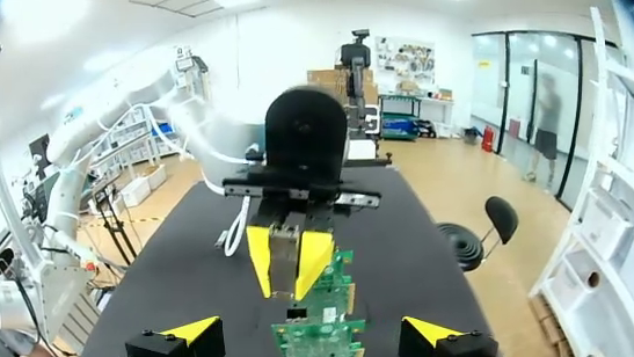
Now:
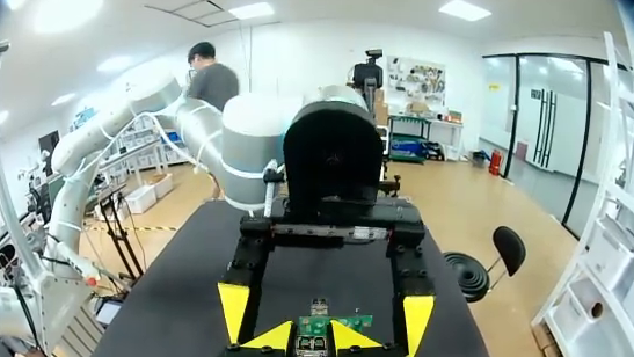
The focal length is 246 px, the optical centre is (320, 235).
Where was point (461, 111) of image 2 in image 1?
[452, 89]
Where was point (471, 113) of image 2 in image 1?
[461, 90]
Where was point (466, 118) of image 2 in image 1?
[457, 96]
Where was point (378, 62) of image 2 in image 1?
[365, 41]
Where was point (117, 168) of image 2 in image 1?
[110, 164]
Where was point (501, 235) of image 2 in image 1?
[492, 205]
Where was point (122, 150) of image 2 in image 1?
[113, 145]
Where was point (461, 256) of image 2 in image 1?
[455, 227]
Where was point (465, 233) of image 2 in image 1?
[459, 206]
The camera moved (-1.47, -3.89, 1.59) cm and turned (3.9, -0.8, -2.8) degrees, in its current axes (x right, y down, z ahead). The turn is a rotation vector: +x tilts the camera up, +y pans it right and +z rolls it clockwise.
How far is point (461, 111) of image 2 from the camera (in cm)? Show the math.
Match in image 1: (452, 89)
Lens distortion: too large to triangulate
Estimated depth: about 345.4 cm
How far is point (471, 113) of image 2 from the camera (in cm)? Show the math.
Match in image 1: (461, 90)
Lens distortion: too large to triangulate
Estimated depth: about 344.6 cm
